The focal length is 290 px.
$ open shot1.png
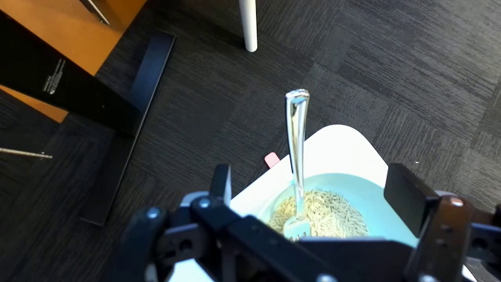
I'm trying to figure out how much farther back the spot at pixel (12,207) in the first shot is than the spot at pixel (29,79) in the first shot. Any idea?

0.48 m

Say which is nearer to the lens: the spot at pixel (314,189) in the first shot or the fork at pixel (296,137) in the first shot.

the fork at pixel (296,137) in the first shot

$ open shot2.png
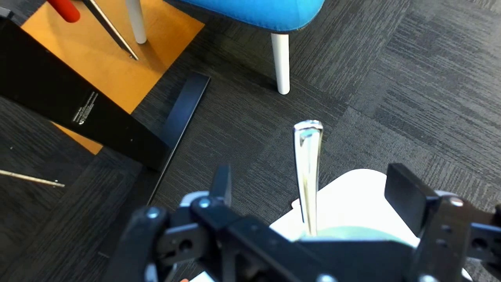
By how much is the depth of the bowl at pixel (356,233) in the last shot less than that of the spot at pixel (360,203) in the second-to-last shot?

0.07 m

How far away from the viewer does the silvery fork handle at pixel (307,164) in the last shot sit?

0.16 m

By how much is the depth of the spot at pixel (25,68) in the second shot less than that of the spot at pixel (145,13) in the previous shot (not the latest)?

0.65 m

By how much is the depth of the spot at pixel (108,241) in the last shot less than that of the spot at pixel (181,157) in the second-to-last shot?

0.13 m

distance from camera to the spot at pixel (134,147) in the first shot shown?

0.94 m

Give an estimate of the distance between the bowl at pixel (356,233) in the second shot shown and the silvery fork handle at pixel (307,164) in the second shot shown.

0.08 m

